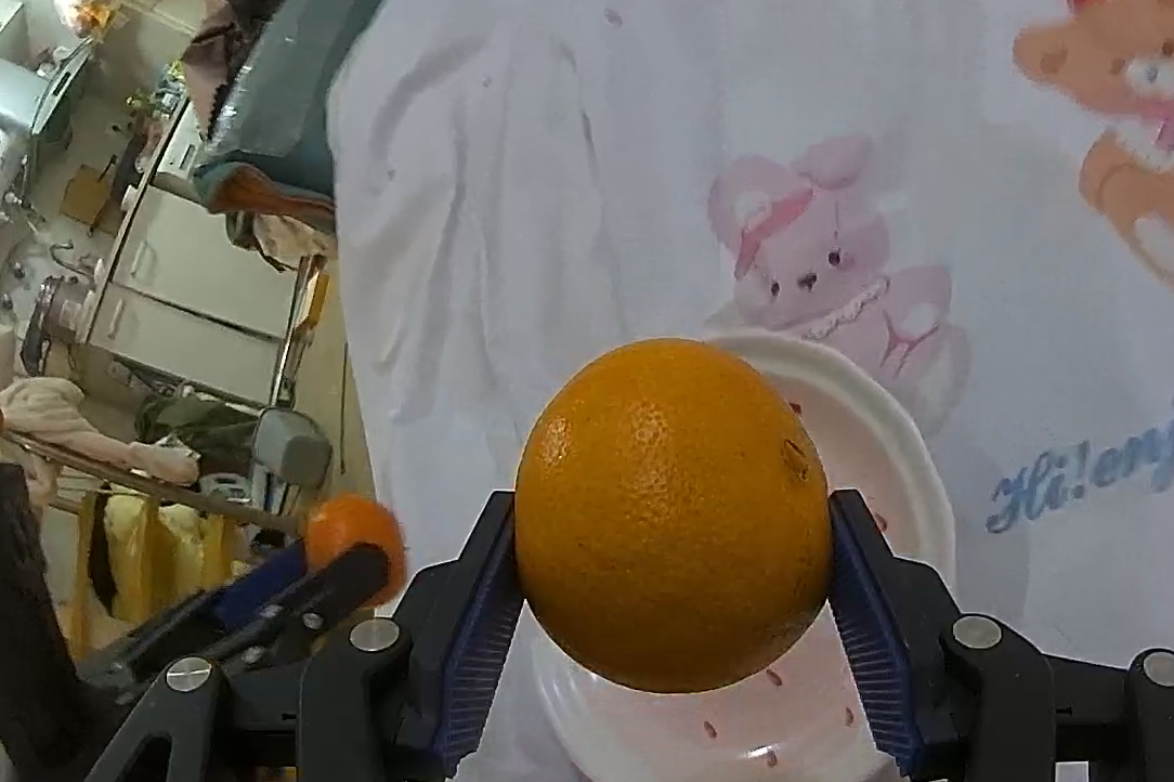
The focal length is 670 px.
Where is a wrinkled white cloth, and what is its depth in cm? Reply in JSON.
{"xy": [1101, 18], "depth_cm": 20.4}
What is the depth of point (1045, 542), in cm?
17.7
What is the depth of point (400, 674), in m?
0.071
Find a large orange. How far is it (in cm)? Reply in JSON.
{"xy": [668, 483], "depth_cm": 9.5}
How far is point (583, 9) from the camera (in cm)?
38.4
